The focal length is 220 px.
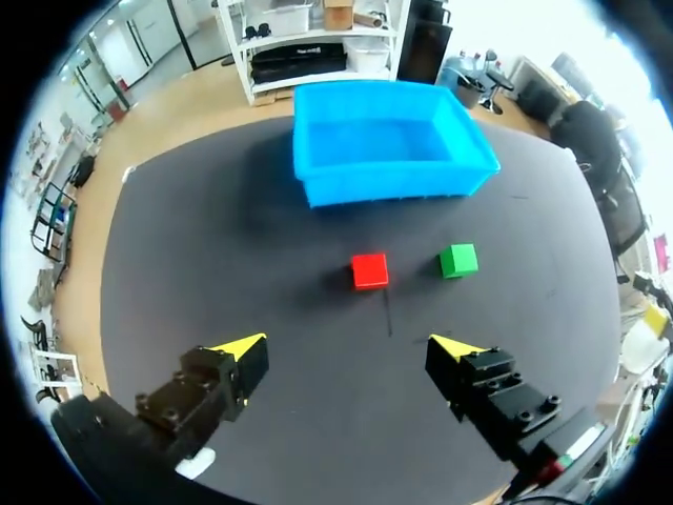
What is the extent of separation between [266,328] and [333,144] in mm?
245

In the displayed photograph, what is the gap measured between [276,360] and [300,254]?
116 millimetres

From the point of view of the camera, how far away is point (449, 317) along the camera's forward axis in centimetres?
21.6

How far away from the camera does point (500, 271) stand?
0.232m

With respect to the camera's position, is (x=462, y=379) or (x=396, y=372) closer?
(x=462, y=379)

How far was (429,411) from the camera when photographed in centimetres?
18.5

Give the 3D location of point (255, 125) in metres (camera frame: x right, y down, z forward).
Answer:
(-0.152, -0.219, 0.298)

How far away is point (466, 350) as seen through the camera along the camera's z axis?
7.7 cm

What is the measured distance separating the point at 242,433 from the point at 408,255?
28.4cm

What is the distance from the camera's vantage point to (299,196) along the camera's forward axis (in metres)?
0.255

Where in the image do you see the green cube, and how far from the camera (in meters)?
[457, 260], 0.204 meters

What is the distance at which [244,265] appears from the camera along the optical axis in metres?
0.229

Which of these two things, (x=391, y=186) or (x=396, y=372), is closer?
(x=396, y=372)

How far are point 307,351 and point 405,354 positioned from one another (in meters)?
0.099

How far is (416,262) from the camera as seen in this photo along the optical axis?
0.233 meters

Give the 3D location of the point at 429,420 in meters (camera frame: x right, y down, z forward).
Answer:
(0.091, 0.178, 0.182)

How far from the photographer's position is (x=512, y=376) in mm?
53

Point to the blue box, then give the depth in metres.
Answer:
[394,188], 0.230 metres

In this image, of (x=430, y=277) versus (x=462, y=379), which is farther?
(x=430, y=277)

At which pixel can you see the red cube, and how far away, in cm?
[368, 269], 20.2 cm
